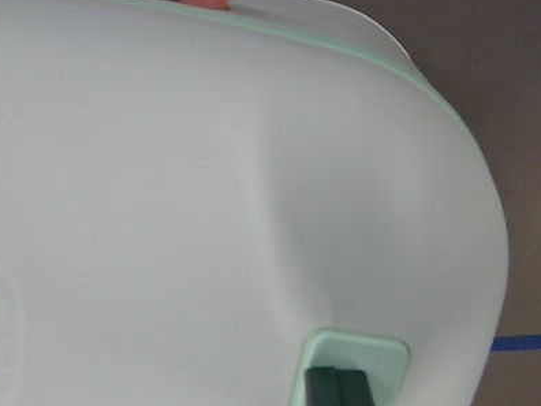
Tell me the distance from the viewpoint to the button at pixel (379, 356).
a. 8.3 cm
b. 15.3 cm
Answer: b
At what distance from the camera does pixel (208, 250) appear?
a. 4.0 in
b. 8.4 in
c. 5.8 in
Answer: c
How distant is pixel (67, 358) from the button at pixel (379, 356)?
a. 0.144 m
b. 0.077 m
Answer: b
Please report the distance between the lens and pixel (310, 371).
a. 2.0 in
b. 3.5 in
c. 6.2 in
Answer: c
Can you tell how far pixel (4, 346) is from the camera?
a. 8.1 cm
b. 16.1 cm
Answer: b
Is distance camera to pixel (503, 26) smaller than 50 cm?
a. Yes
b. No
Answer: a
